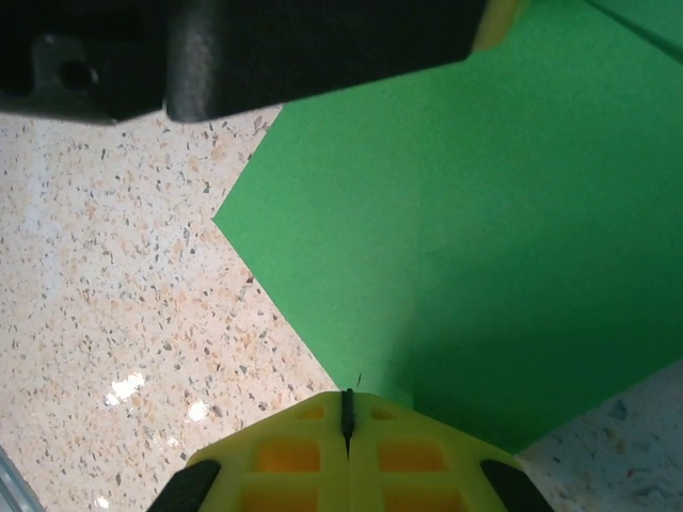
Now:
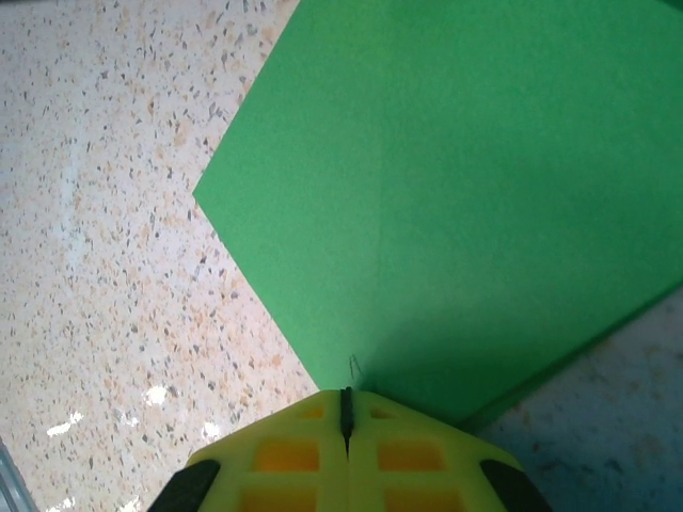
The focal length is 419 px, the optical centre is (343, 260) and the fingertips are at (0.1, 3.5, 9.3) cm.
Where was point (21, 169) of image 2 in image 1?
[19, 174]
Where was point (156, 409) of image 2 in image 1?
[196, 427]
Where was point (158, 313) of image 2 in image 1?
[196, 331]
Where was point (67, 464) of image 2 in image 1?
[89, 480]
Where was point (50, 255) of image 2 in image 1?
[59, 266]
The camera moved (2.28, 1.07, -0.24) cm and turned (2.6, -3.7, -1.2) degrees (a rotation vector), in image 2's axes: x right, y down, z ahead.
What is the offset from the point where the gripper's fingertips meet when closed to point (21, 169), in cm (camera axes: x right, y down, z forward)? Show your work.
Same point in image 1: (19, 174)
Lens distortion: small
Corrected for the turn = (19, 174) rotated by (-2.6, 3.7, 1.2) degrees = (64, 191)
Parallax in x = 64 - 21 = 43 px
Pixels from centre = 64 - 343 = -279 px
Depth = (focal length * move right - pixels from centre * move ahead) / parallax = (419 * 2.28 - (-279) * (-0.24)) / 43 = (955.32 - 66.96) / 43 = 888.36 / 43 = 20.7 cm
Right of the camera ≈ -16.1 cm
Down from the camera ≈ -4.6 cm
From the fingertips = (right, down, depth) - fingertips = (-16.1, -4.6, 20.7) - (0.1, 3.5, 9.3) = (-16.2, -8.1, 11.4) cm
Is that point where the fingertips would close? no
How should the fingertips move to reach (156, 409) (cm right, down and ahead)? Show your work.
Same point in image 1: (196, 427)
Lens distortion: small
Corrected for the turn = (196, 427) rotated by (-2.6, 3.7, 1.2) degrees = (220, 443)
Parallax in x = 220 - 156 = 64 px
Pixels from centre = 220 - 343 = -123 px
Depth = (focal length * move right - pixels from centre * move ahead) / parallax = (419 * 2.28 - (-123) * (-0.24)) / 64 = (955.32 - 29.52) / 64 = 925.8 / 64 = 14.5 cm
Right of the camera = (x - centre x) * depth / focal length = (156 - 343) * 14.5 / 419 = -6.5 cm
Down from the camera = (y - centre y) * depth / focal length = (409 - 260) * 14.5 / 419 = 5.2 cm
From the fingertips = (right, down, depth) - fingertips = (-6.5, 5.2, 14.5) - (0.1, 3.5, 9.3) = (-6.6, 1.7, 5.2) cm
Is that point where the fingertips would close? no
